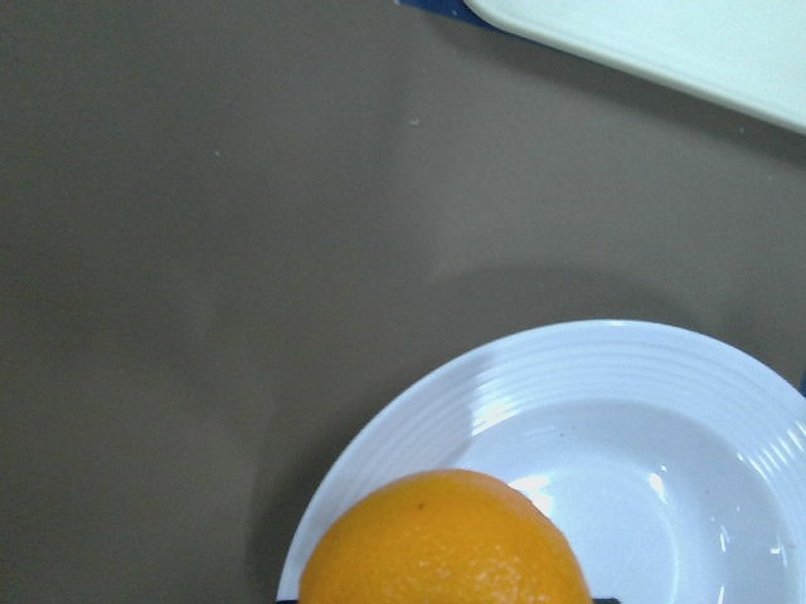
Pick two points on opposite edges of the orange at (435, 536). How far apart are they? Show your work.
Physical size ≈ 6.2 cm
Edges: (324, 536), (563, 536)
Apparent size = 563 - 324 = 239 px
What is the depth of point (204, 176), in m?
0.201
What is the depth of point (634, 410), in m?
0.203
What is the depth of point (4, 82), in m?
0.192
